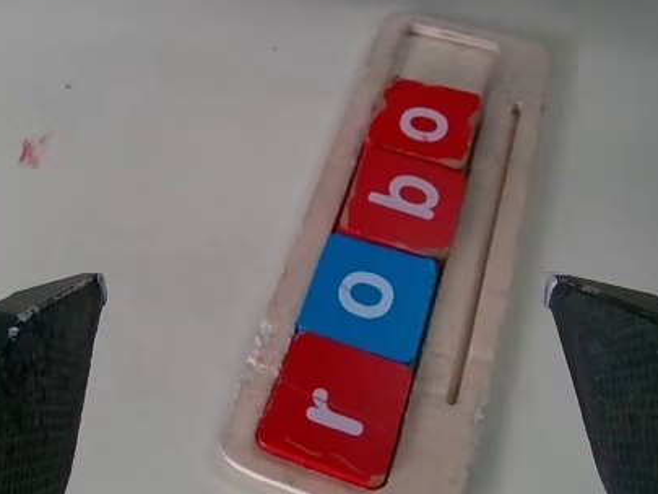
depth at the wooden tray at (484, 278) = 18cm
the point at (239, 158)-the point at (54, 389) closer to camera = The point at (54, 389)
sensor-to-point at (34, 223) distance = 18cm
